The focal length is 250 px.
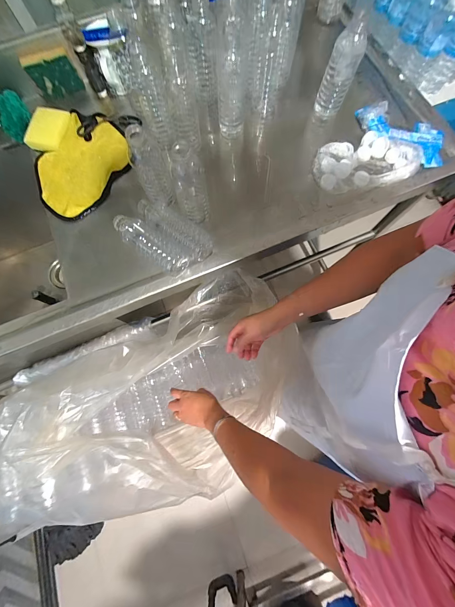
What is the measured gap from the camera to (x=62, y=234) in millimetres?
530

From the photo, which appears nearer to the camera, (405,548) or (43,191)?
(405,548)

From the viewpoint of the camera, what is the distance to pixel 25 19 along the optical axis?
1.946ft

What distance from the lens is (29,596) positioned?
114.8 cm

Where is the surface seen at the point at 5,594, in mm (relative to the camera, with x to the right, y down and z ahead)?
(-998, 1307, 1138)

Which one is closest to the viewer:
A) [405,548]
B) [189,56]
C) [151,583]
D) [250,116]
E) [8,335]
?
[405,548]

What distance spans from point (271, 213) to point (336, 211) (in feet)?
0.433

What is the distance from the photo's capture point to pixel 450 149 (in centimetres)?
55.6

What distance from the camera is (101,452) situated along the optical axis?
1.300 feet

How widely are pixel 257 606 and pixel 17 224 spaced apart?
1708 mm

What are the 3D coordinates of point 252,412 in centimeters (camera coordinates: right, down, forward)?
(5.7, 25.0, 57.9)

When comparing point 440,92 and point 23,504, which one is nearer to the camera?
point 23,504

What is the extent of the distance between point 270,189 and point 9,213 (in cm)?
88.0

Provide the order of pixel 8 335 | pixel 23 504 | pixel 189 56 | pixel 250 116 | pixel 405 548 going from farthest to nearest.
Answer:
pixel 250 116 → pixel 189 56 → pixel 8 335 → pixel 23 504 → pixel 405 548

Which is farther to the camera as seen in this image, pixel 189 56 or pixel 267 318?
pixel 189 56

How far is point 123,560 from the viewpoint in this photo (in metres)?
1.154

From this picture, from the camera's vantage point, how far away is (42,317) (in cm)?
48.5

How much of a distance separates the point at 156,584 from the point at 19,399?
4.341 feet

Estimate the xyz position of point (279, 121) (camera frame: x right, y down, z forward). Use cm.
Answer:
(12.4, -43.1, 60.0)

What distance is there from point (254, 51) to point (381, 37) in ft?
1.228

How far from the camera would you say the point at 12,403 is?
15.88 inches

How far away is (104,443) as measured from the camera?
40.6 centimetres

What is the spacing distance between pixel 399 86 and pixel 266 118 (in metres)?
0.346
